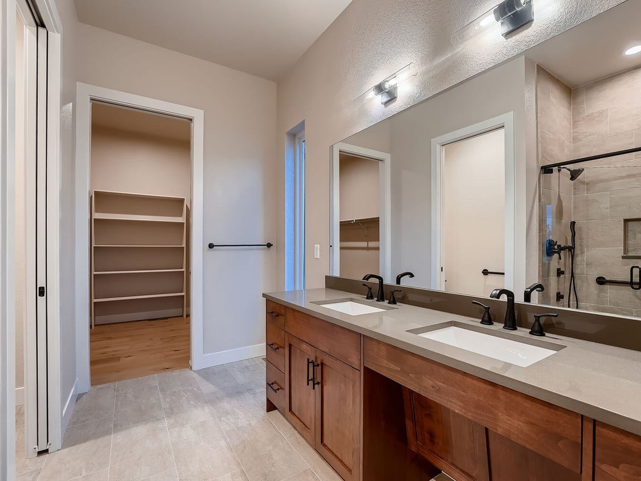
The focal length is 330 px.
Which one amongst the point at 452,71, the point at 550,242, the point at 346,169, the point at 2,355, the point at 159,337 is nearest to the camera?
the point at 2,355

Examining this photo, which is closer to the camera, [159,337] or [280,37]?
[280,37]

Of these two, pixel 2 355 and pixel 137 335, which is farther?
pixel 137 335

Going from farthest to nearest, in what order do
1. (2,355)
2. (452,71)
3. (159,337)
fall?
1. (159,337)
2. (452,71)
3. (2,355)

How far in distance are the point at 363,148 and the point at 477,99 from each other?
81cm

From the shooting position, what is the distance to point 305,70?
9.27 ft

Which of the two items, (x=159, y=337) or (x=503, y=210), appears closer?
(x=503, y=210)

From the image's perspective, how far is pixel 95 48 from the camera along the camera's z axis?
2533 millimetres

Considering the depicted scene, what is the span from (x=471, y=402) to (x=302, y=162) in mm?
2639

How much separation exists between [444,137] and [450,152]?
9cm

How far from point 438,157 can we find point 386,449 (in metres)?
1.37

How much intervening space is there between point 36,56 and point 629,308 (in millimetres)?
2777

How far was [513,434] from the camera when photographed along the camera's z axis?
83 centimetres

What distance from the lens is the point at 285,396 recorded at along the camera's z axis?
6.35 ft

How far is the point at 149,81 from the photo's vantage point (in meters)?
2.74

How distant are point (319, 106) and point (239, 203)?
1161 millimetres

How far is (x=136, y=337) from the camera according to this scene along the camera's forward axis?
3818 mm

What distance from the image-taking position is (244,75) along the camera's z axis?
10.4 ft

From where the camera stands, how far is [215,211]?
2999mm

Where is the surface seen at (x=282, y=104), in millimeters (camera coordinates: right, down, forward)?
(-367, -1333, 3233)

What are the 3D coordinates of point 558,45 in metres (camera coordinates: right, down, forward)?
(0.88, -0.72, 1.19)

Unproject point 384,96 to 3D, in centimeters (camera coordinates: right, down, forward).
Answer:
(39, -87, 196)

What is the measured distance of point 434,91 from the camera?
65.5 inches
